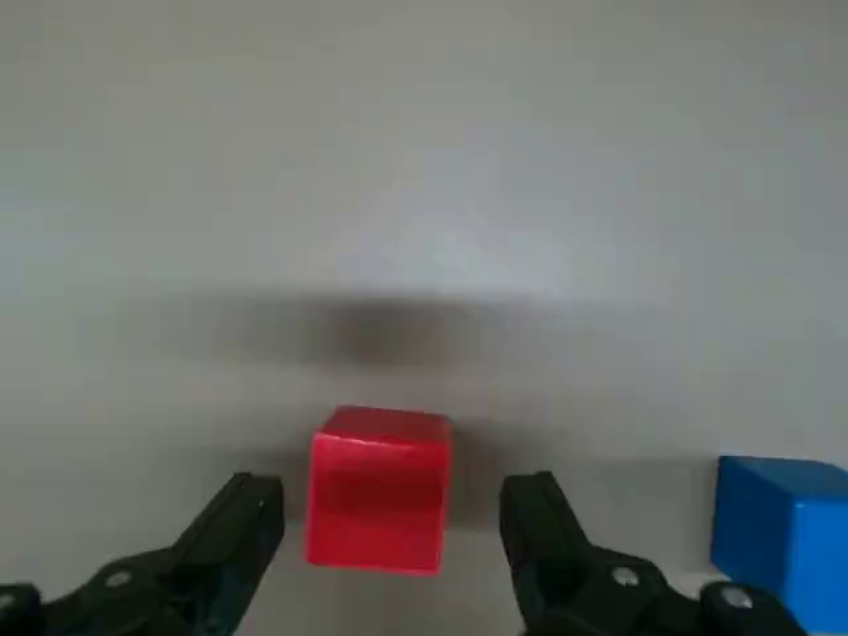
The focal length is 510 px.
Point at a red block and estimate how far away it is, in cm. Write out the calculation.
Location: (379, 490)
Opposite edges: (308, 483), (447, 496)
Span in pixels = √((447 − 308)² + (496 − 483)²) = 140 px
Actual span ≈ 4.6 cm
Depth = focal length × actual span / span in pixels = 510 × 4.6 / 140 = 16.8 cm
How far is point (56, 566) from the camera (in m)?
0.230
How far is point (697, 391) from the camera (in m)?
0.226
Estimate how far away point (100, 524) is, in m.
0.229
